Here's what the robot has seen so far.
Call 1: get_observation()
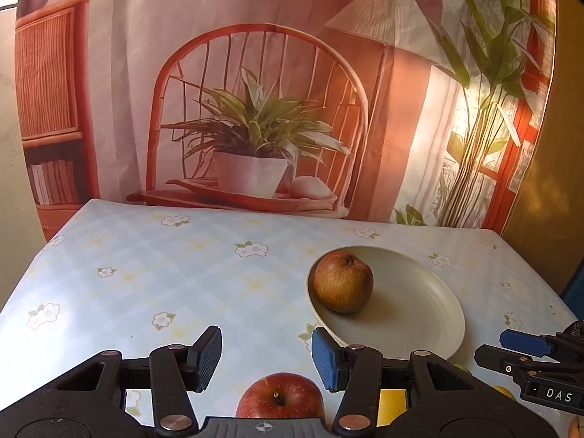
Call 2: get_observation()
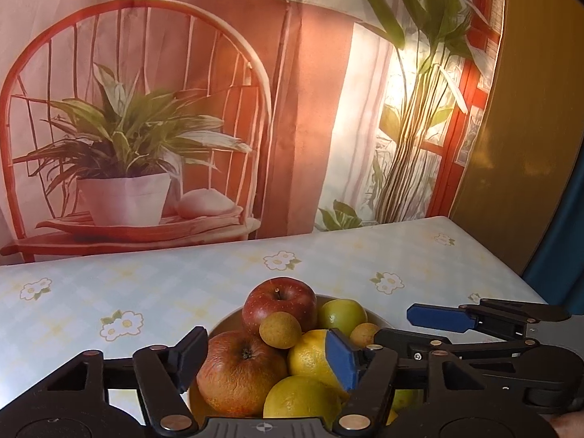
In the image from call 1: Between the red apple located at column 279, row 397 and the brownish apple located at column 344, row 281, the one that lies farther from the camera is the brownish apple.
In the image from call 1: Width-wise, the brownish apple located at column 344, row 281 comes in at 0.07 meters.
